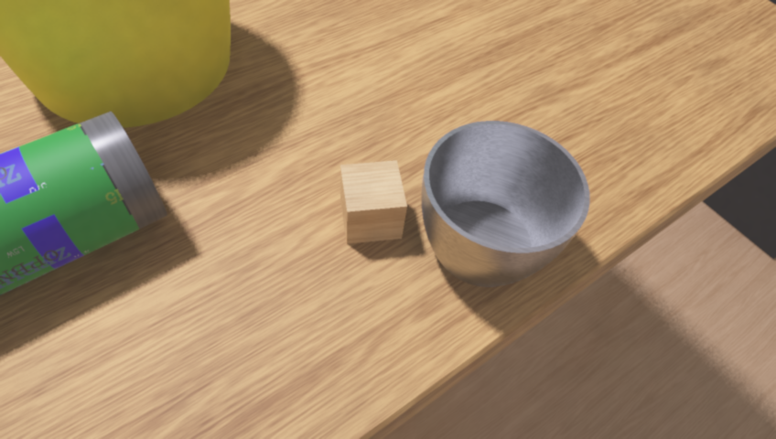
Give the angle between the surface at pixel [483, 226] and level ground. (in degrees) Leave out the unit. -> 0
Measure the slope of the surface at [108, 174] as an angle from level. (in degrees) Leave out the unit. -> 40
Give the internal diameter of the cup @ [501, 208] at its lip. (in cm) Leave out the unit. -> 7
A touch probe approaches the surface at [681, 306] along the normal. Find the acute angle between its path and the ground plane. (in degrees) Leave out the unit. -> 90
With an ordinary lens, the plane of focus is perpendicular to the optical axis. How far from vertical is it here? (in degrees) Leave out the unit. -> 55
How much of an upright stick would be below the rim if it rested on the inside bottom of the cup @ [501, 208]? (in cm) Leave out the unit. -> 5
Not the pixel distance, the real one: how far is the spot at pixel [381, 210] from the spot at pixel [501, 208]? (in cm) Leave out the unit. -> 8
